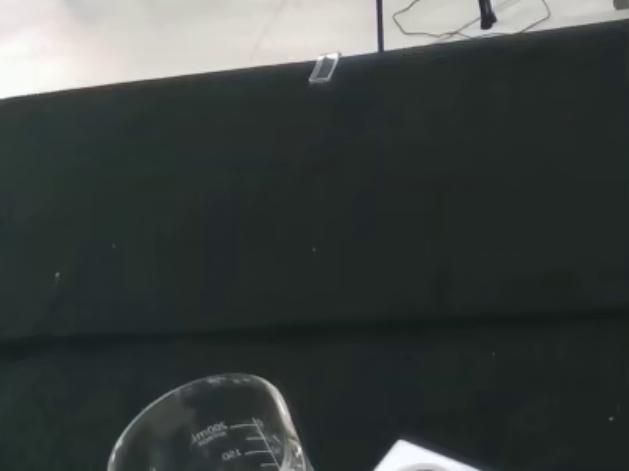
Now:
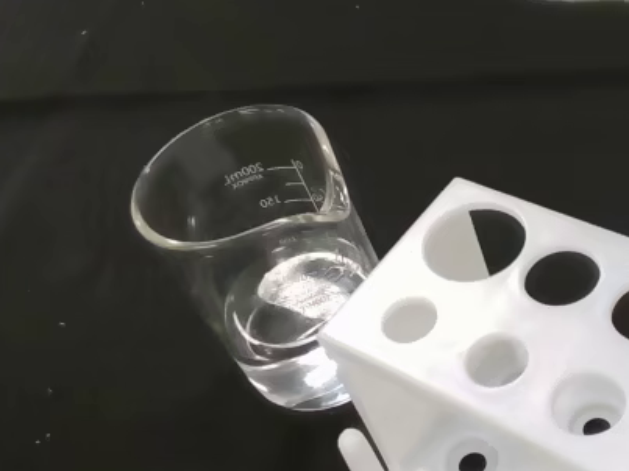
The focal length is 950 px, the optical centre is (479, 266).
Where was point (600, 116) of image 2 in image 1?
[531, 355]
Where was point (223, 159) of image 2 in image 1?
[191, 421]
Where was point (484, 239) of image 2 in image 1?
out of view
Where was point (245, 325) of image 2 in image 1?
out of view
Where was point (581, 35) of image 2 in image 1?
[513, 279]
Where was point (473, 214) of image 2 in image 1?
out of view
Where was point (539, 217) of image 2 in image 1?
out of view
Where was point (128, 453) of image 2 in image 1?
out of view
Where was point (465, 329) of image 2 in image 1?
out of view
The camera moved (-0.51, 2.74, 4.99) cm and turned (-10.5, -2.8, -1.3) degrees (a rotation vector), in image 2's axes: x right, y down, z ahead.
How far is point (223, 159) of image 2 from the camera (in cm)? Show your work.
Same point in image 1: (191, 421)
Lens distortion: small
Without the rotation = (191, 421) rotated by (10.5, 2.8, 1.3) degrees = (243, 239)
Disparity in y = 239 − 159 = 80 px
Pixels from centre = 239 − 266 = -27 px
Depth = (focal length × move down − pixels from centre × move ahead) ÷ disparity = (950 × 2.74 − (-27) × 4.99) ÷ 80 = (2603 − (-134.73)) ÷ 80 = 2737.73 ÷ 80 = 34.2 cm
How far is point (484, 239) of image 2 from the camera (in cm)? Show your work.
Same point in image 1: out of view, so can't triangulate
Depth ≈ 31.0 cm
